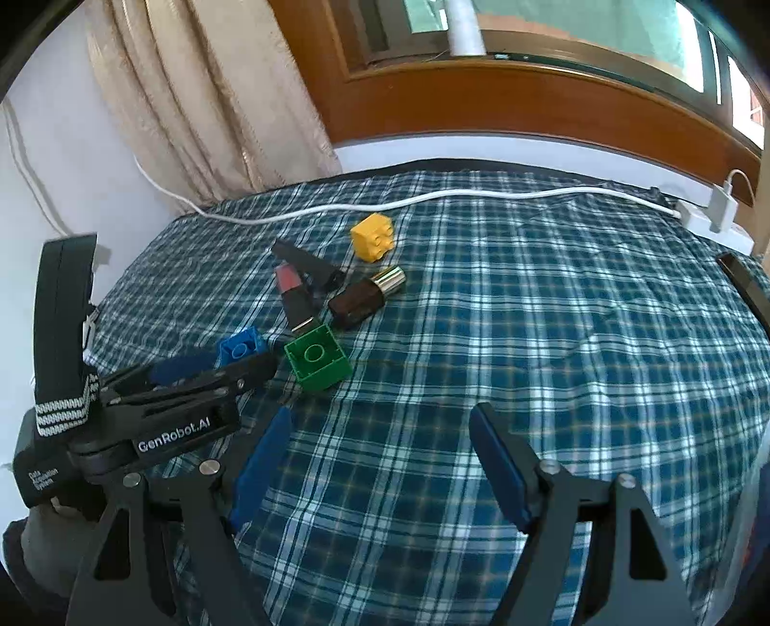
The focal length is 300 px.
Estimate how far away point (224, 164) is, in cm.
41.6
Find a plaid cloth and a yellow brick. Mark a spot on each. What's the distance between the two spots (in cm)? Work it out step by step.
Plaid cloth: pixel (600, 324), depth ≈ 16.8 cm
Yellow brick: pixel (373, 235), depth ≈ 24.1 cm
Gap across the image ≈ 17.8 cm
Depth gap = 24.1 - 16.8 = 7.3 cm
Total distance = √(gap across the image² + depth gap²) = √(17.8² + 7.3²) = 19.2 cm
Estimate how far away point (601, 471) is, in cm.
11.1
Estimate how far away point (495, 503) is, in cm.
11.8
